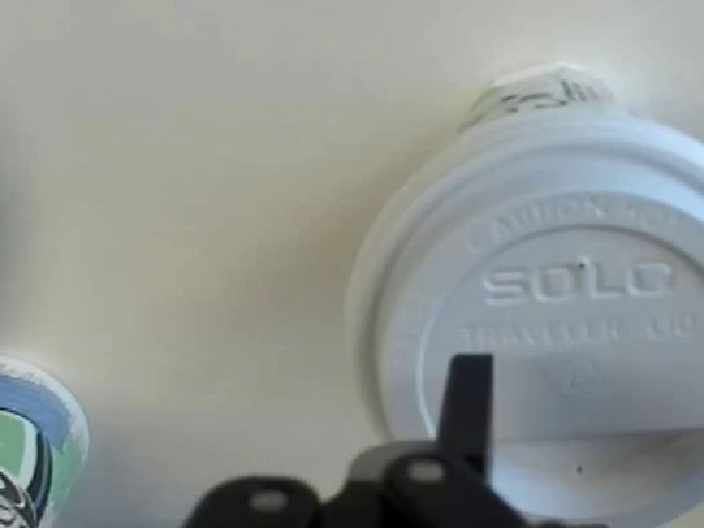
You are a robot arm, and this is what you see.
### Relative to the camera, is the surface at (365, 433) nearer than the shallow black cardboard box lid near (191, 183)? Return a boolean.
Not in view.

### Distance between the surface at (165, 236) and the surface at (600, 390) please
About 195 millimeters.

